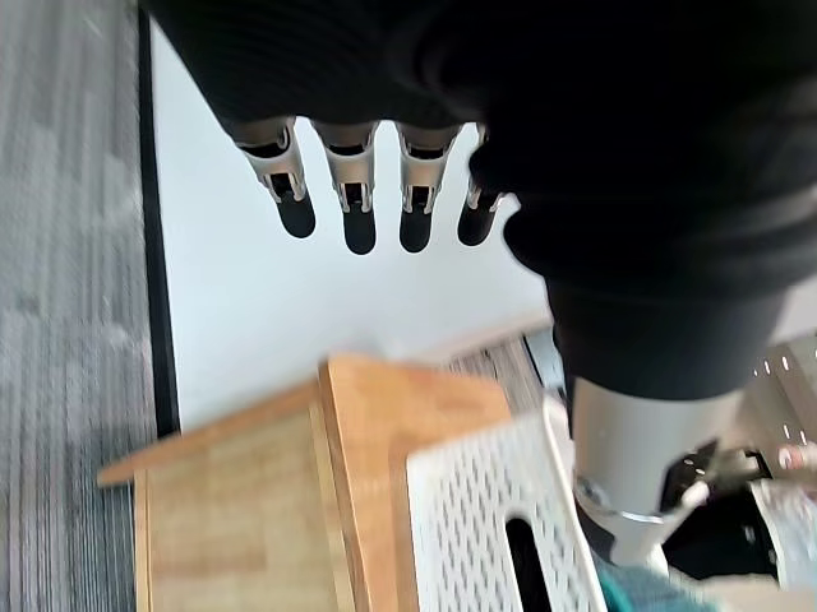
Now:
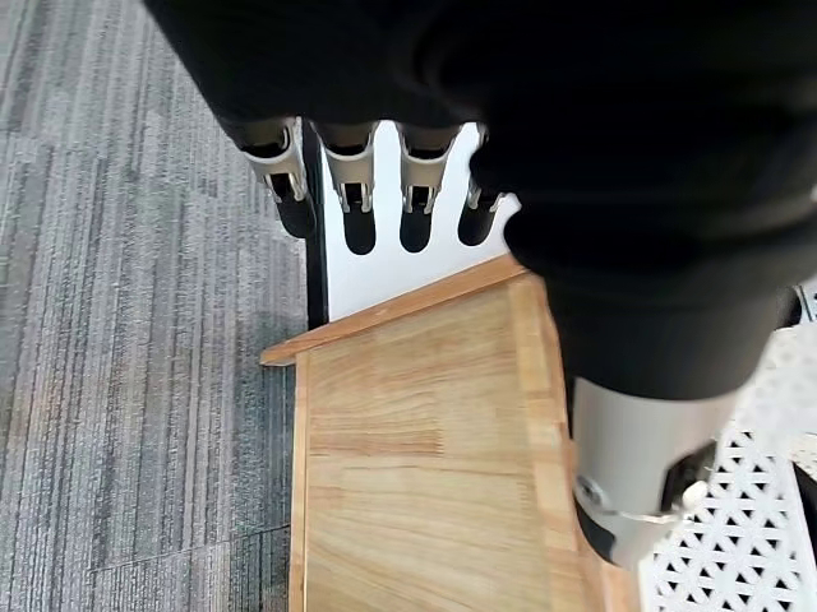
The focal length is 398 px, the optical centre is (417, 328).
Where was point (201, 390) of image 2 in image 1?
[23, 533]
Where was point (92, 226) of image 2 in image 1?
out of view
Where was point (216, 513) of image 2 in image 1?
out of view
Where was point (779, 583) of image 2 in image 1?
out of view
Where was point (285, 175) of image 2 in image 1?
on the gripper
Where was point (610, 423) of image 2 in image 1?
on the gripper
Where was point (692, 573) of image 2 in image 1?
out of view
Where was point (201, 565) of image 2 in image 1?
out of view
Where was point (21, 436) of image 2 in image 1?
out of view
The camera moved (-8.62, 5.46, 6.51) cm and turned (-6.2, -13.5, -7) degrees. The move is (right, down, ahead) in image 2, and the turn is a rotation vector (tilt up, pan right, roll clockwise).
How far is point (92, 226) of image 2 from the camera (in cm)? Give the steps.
Match in image 1: out of view, so can't triangulate
Depth ~ 51.1 cm
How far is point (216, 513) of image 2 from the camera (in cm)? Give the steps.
Match in image 1: out of view, so can't triangulate
Depth ~ 53.1 cm
